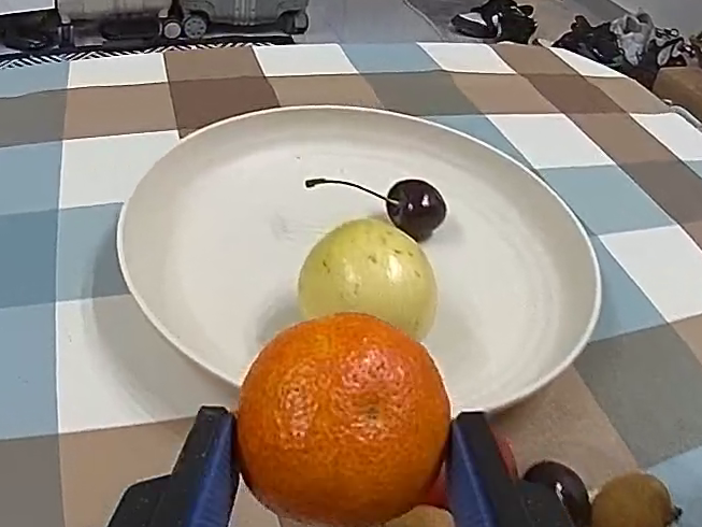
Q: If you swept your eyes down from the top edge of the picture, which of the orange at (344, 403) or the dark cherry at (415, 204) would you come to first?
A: the dark cherry
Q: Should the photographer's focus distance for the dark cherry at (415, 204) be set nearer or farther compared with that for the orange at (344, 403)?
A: farther
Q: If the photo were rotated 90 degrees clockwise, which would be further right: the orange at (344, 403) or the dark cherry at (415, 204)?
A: the dark cherry
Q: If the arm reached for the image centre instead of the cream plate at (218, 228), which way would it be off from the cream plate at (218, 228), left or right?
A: right
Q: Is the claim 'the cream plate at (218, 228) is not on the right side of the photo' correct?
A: yes
